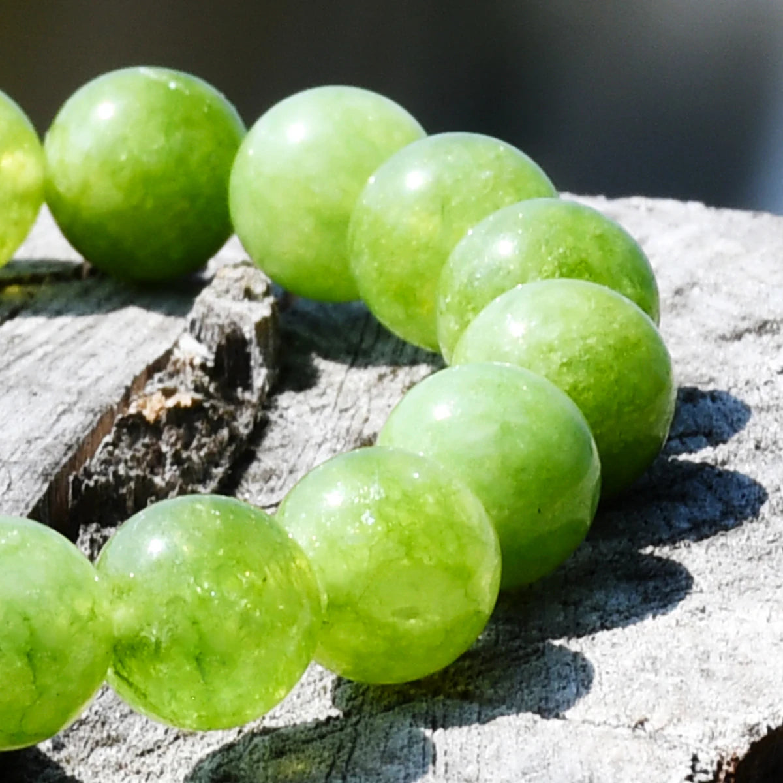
[INFO] camera range to the green bead at (393, 561) (millimeters): 89
[INFO] straight-line distance the mottled green bead at (207, 612) to the green bead at (393, 561) (millimeters): 9
[INFO] grip width for the green bead at (393, 561) (millimeters): 10
[INFO] camera range to the mottled green bead at (207, 612) (millimeters): 84
